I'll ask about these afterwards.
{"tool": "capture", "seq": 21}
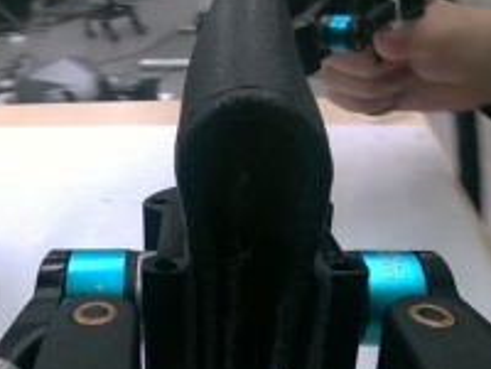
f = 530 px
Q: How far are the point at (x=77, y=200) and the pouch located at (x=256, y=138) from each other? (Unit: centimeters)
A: 34.4 centimeters
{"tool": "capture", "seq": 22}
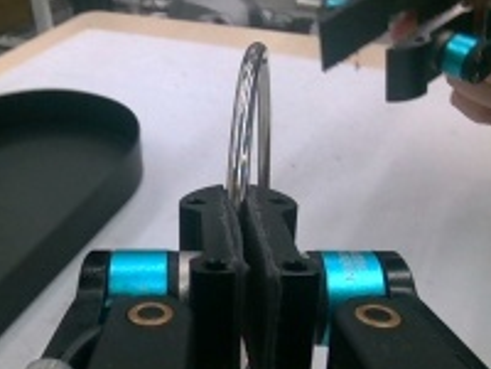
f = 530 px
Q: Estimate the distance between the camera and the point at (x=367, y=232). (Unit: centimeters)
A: 31.7 centimeters
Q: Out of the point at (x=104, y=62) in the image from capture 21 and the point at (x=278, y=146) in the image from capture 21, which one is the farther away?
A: the point at (x=104, y=62) in the image from capture 21
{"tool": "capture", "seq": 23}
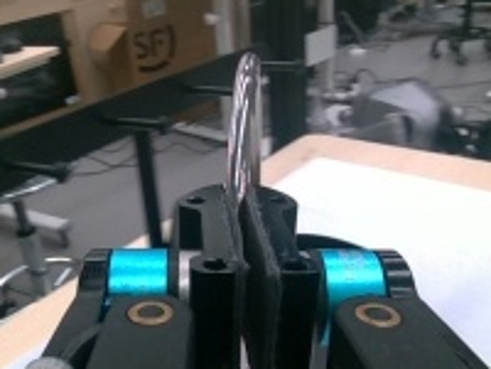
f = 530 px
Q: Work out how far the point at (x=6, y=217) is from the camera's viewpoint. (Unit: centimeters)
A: 188.9 centimeters
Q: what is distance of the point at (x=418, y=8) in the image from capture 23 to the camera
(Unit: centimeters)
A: 460.8 centimeters
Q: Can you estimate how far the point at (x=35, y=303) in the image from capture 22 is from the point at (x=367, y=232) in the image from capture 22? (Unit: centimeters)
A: 18.9 centimeters
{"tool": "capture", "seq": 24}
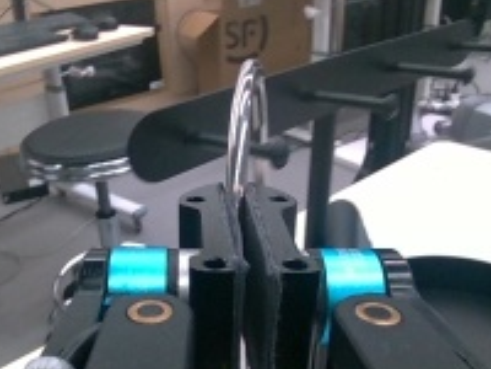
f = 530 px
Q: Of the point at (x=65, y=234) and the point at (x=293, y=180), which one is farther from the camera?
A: the point at (x=293, y=180)
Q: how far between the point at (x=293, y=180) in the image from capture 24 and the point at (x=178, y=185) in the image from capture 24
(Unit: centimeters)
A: 44.4 centimeters
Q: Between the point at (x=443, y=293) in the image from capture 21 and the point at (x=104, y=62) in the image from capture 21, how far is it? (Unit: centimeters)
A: 299.1 centimeters
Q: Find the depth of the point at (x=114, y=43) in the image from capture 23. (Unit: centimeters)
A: 244.1 centimeters
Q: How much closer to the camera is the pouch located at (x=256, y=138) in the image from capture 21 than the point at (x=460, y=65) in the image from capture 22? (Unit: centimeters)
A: 14.2 centimeters
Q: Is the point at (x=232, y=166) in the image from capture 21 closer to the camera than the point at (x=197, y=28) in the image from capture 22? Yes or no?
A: yes
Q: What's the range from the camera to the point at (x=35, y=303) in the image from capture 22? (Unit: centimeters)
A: 25.8 centimeters
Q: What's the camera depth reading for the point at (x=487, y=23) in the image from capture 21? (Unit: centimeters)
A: 33.0 centimeters
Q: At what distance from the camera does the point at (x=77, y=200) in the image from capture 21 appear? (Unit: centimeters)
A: 39.0 centimeters
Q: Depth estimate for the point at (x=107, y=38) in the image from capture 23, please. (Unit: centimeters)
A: 249.6 centimeters
